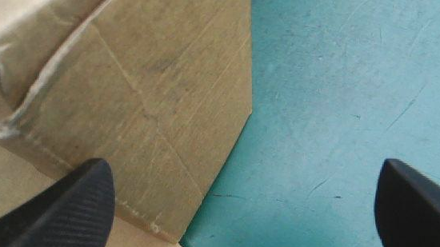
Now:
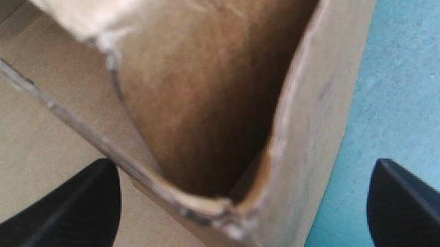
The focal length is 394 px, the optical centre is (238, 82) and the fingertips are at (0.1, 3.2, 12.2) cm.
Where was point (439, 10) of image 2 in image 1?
[323, 1]
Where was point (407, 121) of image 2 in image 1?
[302, 97]
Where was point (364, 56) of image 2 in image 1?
[264, 45]
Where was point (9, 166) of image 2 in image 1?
out of view
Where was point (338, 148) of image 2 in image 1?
[243, 124]
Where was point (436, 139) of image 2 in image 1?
[326, 110]
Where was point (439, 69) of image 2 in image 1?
[326, 52]
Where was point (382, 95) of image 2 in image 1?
[281, 77]
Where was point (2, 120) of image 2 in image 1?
out of view
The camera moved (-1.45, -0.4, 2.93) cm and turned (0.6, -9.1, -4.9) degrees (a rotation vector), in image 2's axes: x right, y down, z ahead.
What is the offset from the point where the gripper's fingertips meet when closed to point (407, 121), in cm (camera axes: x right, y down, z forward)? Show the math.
Match in image 1: (302, 97)
Lens distortion: small
Corrected for the turn = (302, 97) rotated by (-0.6, 9.1, 4.9) degrees = (367, 110)
Disparity in x = 367 - 407 = -40 px
Pixels from centre = 367 - 238 = 129 px
Depth = (focal length × move right - pixels from centre × move ahead) / disparity = (394 × (-1.45) - 129 × 2.93) / (-40) = (-571.3 - 377.97) / (-40) = -949.27 / (-40) = 23.7 cm
Right of the camera = (x - centre x) × depth / focal length = (407 - 238) × 23.7 / 394 = 10.2 cm
Down from the camera = (y - centre y) × depth / focal length = (121 - 82) × 23.7 / 394 = 2.3 cm
From the fingertips = (right, down, depth) - fingertips = (10.2, 2.3, 23.7) - (0.1, 3.2, 12.2) = (10.1, -0.9, 11.5) cm
Between the fingers? no
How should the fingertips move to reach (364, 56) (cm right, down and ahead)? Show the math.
Match in image 1: (264, 45)
Lens distortion: small
Corrected for the turn = (264, 45) rotated by (-0.6, 9.1, 4.9) degrees = (331, 53)
Disparity in x = 331 - 364 = -33 px
Pixels from centre = 331 - 238 = 93 px
Depth = (focal length × move right - pixels from centre × move ahead) / disparity = (394 × (-1.45) - 93 × 2.93) / (-33) = (-571.3 - 272.49) / (-33) = -843.79 / (-33) = 25.6 cm
Right of the camera = (x - centre x) × depth / focal length = (364 - 238) × 25.6 / 394 = 8.2 cm
Down from the camera = (y - centre y) × depth / focal length = (56 - 82) × 25.6 / 394 = -1.7 cm
From the fingertips = (right, down, depth) - fingertips = (8.2, -1.7, 25.6) - (0.1, 3.2, 12.2) = (8.1, -4.9, 13.4) cm
Between the fingers? no
